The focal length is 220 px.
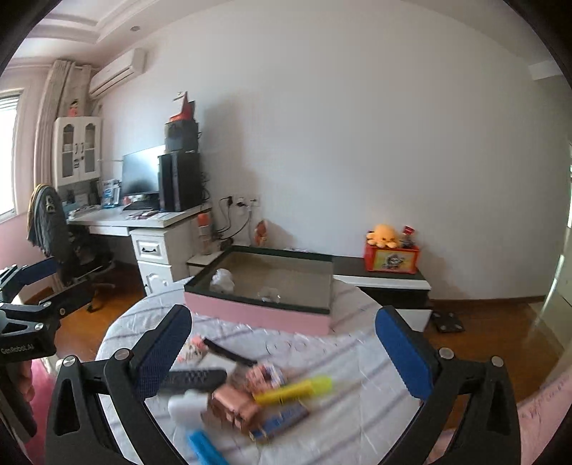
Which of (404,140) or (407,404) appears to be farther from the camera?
(404,140)

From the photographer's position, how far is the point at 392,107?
1.098 meters

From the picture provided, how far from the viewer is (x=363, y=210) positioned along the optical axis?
1.360 meters

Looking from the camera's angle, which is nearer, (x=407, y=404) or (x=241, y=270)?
(x=407, y=404)

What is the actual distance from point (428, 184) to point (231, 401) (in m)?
1.568

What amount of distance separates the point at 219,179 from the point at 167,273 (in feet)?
2.448

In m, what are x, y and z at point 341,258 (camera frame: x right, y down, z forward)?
(0.405, 0.090, 1.446)

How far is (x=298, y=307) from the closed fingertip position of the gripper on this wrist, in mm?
233

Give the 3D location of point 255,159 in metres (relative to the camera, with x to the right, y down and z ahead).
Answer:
(-0.175, -0.571, 1.387)

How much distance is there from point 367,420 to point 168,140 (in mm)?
1531

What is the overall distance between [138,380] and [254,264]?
55.0 centimetres

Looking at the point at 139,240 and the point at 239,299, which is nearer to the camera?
the point at 239,299

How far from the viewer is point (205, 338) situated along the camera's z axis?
30.9 centimetres

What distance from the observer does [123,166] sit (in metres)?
1.426

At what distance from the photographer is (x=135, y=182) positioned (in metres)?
1.449

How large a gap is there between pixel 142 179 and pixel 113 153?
2.481 ft

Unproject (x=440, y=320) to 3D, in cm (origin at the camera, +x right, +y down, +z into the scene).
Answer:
(120.6, 57.4, 128.6)

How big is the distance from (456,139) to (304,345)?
5.442 feet

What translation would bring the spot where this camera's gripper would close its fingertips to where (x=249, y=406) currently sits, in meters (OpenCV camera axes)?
(-0.036, 0.140, 0.064)

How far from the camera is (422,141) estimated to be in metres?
1.124

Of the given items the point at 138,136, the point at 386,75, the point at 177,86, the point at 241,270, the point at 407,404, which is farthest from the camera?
the point at 138,136

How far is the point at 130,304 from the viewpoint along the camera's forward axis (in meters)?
1.457

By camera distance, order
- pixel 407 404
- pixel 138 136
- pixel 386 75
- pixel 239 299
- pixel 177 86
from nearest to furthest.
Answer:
pixel 407 404 → pixel 239 299 → pixel 386 75 → pixel 177 86 → pixel 138 136

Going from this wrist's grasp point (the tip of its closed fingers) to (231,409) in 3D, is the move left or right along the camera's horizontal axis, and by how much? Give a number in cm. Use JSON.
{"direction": "left", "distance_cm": 5.7}

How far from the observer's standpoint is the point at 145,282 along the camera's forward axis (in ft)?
4.034

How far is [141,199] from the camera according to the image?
5.259ft

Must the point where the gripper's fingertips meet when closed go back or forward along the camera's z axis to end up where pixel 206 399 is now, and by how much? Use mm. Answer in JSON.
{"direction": "forward", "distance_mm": 57}
